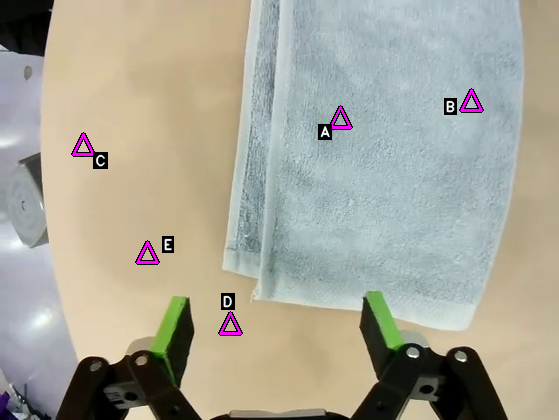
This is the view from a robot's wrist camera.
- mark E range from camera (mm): 225
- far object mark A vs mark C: mark C
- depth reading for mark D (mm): 229
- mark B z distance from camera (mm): 158
